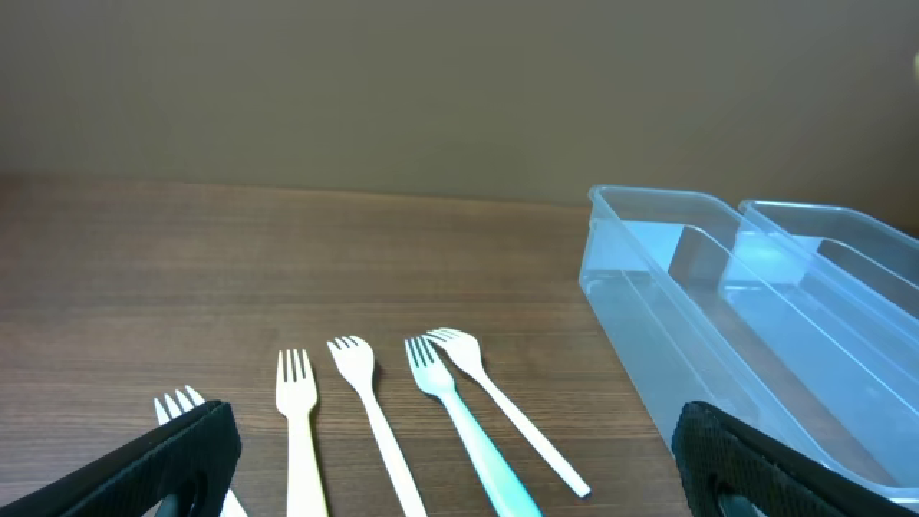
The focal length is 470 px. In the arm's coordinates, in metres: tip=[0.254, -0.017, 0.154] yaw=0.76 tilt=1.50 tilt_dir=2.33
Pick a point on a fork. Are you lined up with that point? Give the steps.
Fork: at (509, 488)
Going straight down, the gripper lands: below the picture
Gap right in the picture ≈ 0.046 m
Gap up in the picture ≈ 0.097 m
Picture right, in the arm's axes = (cos(yaw), sin(yaw)) = (cos(0.76), sin(0.76)) = (0.725, 0.689)
Picture up, in the arm's axes = (-sin(yaw), cos(yaw)) = (-0.689, 0.725)
Move = gap right × picture right + gap up × picture up = 0.046 × (0.725, 0.689) + 0.097 × (-0.689, 0.725) = (-0.033, 0.102) m
New position = tip + move = (0.254, -0.017) + (-0.033, 0.102) = (0.221, 0.085) m
Distance to move = √((-0.033)² + 0.102²) = 0.107 m
Lined up (within 0.02 m)? 0.107 ≥ 0.02, so no
